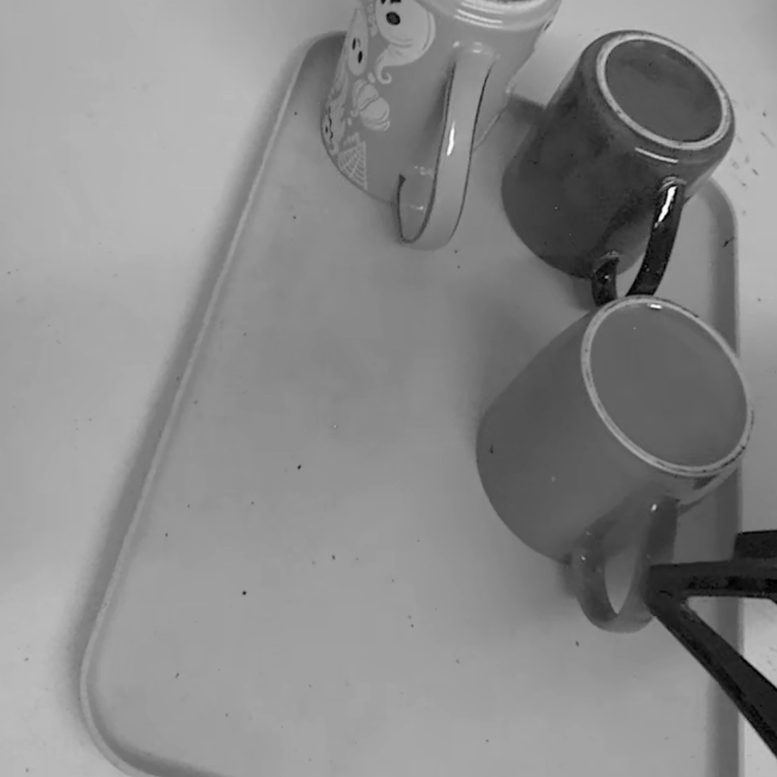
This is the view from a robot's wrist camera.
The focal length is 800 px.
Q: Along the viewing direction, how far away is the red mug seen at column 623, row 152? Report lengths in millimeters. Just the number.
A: 372
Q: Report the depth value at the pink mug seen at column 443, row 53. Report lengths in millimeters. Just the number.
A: 347
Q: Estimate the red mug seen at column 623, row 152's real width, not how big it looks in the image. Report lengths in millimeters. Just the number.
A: 70
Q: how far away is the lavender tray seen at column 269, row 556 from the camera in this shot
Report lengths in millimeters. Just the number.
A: 335
